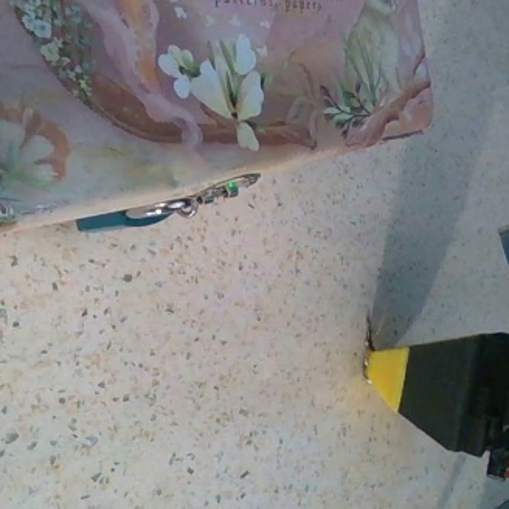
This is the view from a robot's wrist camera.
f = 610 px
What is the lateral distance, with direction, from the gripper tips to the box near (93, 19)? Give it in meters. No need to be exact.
Left by 0.04 meters.

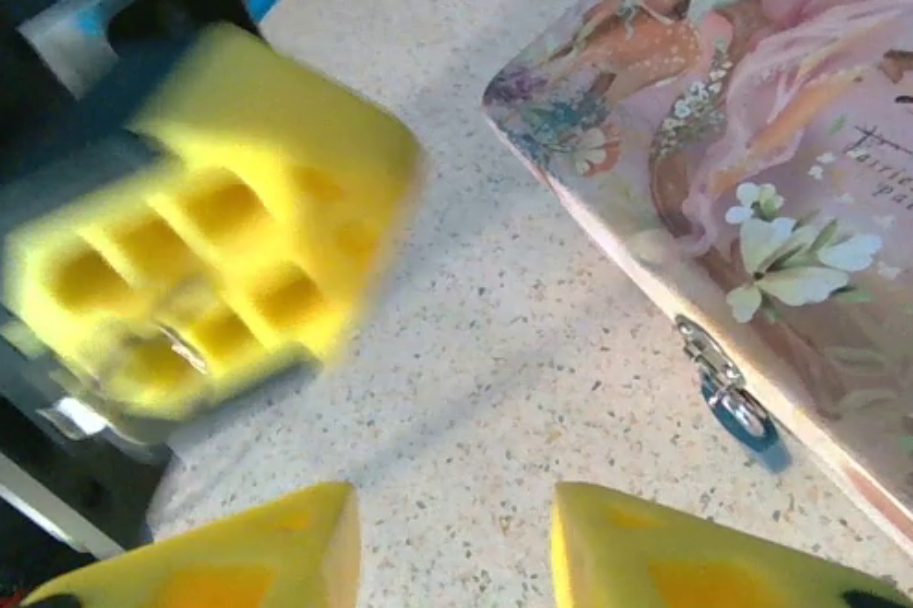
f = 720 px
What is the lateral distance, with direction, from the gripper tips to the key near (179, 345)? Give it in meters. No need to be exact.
Left by 0.05 meters.

